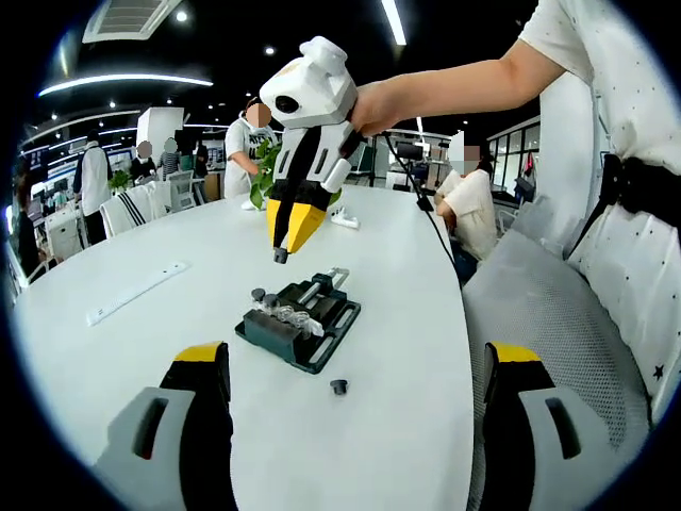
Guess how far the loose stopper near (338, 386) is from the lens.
Around 20.3 centimetres.
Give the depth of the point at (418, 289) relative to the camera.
Around 42.3 centimetres.
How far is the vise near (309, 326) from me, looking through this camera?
Around 25.1 centimetres.
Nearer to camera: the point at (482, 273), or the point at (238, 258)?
The point at (482, 273).
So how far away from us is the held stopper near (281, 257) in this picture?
Around 20.6 centimetres.
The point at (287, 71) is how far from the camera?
Around 14.1 centimetres.
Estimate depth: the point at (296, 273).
Around 44.7 centimetres.
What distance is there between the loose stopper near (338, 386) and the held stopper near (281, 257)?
Around 14.6 centimetres.
